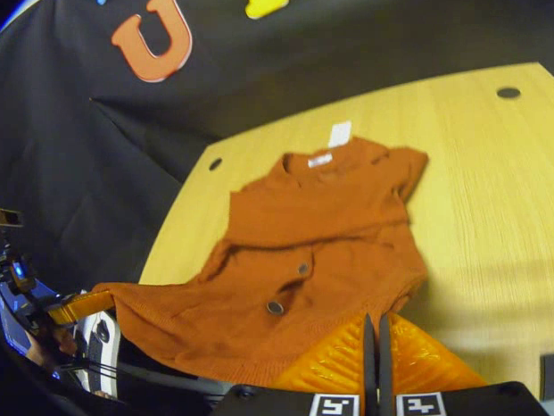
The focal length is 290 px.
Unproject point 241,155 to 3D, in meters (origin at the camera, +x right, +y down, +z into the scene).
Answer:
(-0.113, -0.173, 0.851)

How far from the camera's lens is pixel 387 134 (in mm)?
552

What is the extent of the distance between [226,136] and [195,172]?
0.17m

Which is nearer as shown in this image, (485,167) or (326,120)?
(485,167)

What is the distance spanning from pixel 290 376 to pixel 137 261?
126.4cm

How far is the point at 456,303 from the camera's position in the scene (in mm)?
278

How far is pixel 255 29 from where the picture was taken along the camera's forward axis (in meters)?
0.59

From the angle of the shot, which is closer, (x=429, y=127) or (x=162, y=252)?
(x=429, y=127)

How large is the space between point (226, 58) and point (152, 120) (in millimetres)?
415

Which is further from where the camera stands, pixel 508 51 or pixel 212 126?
pixel 212 126

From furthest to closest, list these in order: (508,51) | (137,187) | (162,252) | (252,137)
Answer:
(137,187) > (252,137) > (162,252) > (508,51)

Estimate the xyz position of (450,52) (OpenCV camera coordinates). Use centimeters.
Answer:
(38.2, -43.4, 49.8)

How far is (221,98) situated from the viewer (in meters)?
0.81

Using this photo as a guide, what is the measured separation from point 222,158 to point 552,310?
92.5cm

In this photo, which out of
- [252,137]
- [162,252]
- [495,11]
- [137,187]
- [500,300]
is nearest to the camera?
[500,300]

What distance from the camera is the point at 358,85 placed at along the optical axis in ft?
2.20

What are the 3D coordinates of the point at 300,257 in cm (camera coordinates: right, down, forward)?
(3.4, 8.9, 45.0)

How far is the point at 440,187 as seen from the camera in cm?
39.8

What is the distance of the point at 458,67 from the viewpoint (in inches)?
20.74

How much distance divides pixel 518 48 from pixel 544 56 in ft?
0.28

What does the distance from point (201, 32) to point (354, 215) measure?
2.200 ft

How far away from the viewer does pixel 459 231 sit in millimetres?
332

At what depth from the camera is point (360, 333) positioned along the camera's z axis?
0.375ft
